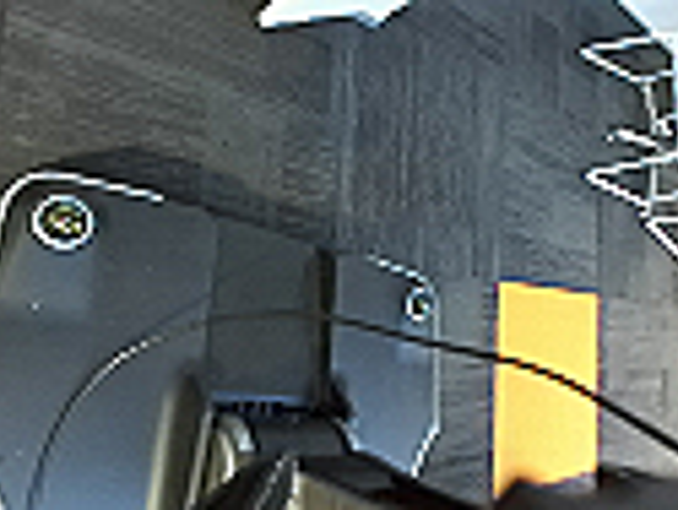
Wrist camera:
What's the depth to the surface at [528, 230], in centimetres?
173 cm.
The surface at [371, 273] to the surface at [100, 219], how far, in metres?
0.42 m.
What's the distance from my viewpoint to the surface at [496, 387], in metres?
1.45 m.
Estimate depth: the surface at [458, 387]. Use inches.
53 in.
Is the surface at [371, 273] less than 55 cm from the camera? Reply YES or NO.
NO.
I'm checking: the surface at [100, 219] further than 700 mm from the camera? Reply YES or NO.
NO.
